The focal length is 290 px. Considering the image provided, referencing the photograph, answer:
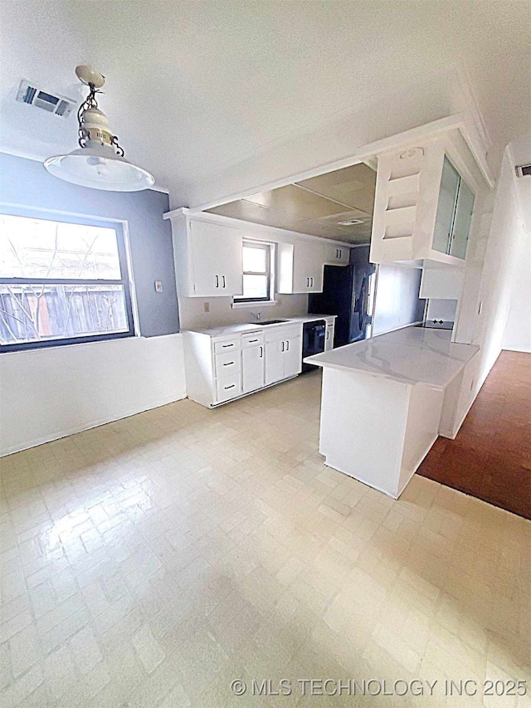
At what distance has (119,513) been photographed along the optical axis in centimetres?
190

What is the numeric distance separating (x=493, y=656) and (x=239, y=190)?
315 centimetres

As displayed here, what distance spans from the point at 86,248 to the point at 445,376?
333cm

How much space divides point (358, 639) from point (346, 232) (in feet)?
14.7

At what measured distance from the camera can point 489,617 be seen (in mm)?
1277

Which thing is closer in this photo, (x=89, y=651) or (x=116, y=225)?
(x=89, y=651)

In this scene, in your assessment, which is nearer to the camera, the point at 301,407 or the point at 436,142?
the point at 436,142

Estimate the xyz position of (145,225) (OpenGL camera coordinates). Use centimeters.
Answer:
(-132, 141, -315)

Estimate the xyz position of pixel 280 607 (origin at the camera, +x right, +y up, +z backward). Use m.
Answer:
(0.07, -1.18, -1.33)

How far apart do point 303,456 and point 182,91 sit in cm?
262

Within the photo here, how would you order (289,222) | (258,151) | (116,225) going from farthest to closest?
(289,222)
(116,225)
(258,151)

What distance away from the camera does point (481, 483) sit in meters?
2.15

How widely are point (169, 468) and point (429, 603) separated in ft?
6.13

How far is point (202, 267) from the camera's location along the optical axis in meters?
3.36

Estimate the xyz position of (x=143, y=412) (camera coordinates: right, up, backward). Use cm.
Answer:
(-144, -69, -338)

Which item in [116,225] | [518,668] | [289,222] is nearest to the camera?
[518,668]

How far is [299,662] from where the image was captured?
3.74ft

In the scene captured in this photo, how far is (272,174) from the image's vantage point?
217 cm

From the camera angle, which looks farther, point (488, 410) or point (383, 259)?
point (488, 410)

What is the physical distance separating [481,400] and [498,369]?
71.7 inches

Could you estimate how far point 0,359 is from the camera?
2.44 metres

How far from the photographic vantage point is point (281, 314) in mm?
4980

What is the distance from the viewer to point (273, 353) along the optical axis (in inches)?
159
